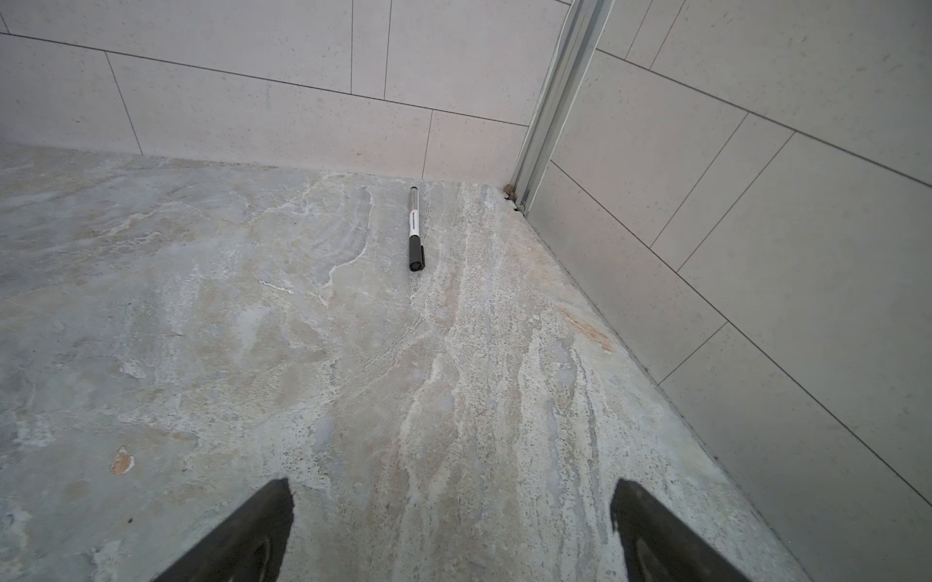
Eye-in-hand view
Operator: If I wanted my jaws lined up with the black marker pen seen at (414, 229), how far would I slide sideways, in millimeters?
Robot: 35 millimeters left.
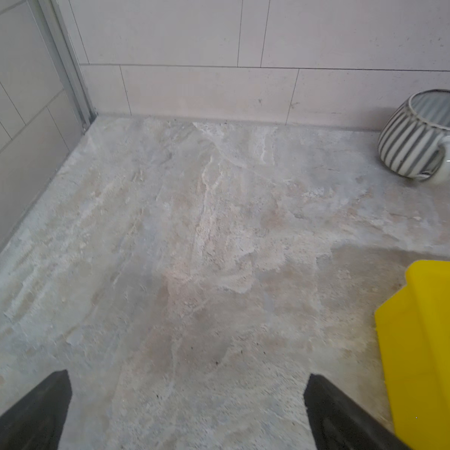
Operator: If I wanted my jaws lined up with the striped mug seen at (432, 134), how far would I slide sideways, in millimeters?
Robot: 271 millimeters right.
